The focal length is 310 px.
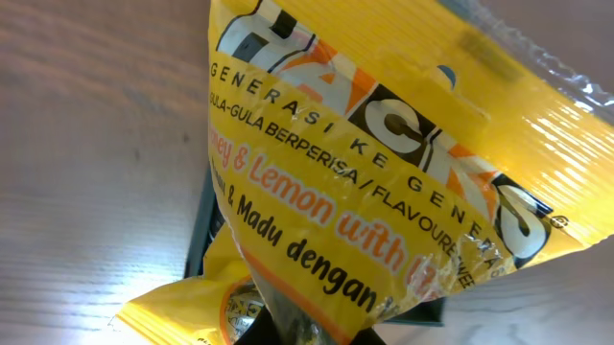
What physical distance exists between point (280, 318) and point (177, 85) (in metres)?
0.232

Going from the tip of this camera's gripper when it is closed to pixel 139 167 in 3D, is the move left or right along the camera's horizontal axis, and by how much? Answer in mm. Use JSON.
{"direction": "left", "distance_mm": 132}

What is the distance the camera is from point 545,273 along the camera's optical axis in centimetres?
39.5

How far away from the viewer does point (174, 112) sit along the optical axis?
248mm

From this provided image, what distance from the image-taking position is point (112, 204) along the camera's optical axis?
23.9 centimetres

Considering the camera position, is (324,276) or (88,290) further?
(88,290)

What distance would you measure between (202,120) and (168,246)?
0.352ft

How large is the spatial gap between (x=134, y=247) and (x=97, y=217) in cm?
3.6

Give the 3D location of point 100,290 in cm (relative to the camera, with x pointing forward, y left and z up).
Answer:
(24.0, 16.3, -9.2)

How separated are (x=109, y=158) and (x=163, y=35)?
0.341 feet

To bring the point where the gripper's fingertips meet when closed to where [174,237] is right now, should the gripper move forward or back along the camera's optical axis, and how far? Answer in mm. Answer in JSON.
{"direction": "forward", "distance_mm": 159}

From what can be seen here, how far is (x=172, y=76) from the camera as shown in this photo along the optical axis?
0.246 m

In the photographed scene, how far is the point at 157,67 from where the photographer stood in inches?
9.54

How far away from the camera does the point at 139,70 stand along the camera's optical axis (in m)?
0.239

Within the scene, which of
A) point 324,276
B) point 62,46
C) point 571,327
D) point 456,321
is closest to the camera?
point 324,276

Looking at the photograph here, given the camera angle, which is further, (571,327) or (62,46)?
(571,327)

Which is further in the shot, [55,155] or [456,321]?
[456,321]

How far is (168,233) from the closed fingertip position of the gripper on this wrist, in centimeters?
19.5

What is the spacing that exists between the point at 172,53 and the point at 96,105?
0.069 m

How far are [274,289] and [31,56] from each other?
26.4 cm

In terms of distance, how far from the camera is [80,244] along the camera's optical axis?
9.19 inches

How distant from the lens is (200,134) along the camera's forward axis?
0.838ft

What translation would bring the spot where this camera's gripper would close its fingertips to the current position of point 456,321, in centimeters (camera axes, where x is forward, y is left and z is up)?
(25.9, -16.9, -13.7)

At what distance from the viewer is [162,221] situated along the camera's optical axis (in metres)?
0.251

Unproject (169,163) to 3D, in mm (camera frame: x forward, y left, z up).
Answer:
(249, 112, 8)

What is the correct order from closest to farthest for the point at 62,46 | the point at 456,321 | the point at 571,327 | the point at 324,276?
the point at 324,276 → the point at 62,46 → the point at 456,321 → the point at 571,327

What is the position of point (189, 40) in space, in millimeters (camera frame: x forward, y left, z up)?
(248, 96, 106)
